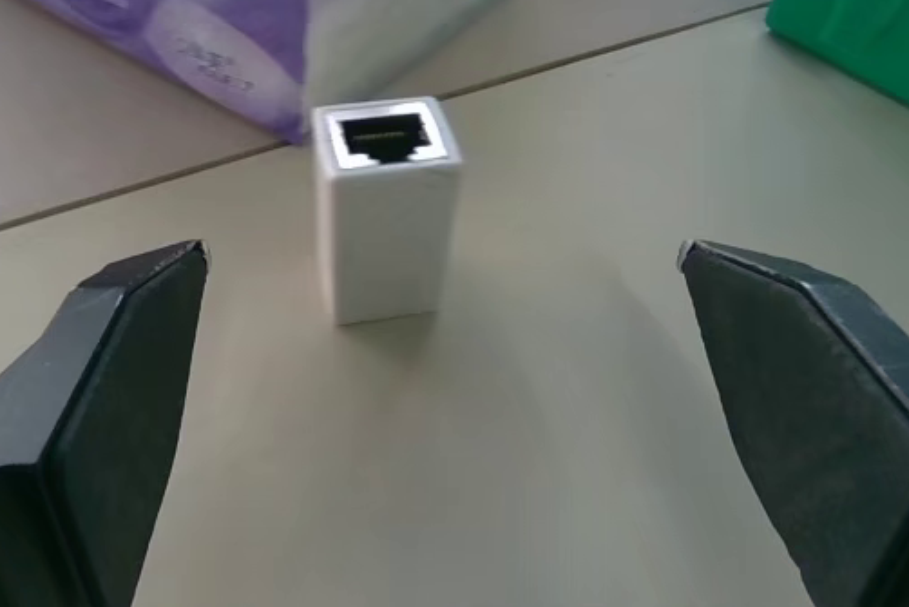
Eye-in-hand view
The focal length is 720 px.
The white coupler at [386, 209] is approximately 0.022 m in width.
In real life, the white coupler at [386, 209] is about 0.037 m long.
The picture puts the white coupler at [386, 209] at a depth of 0.111 m.
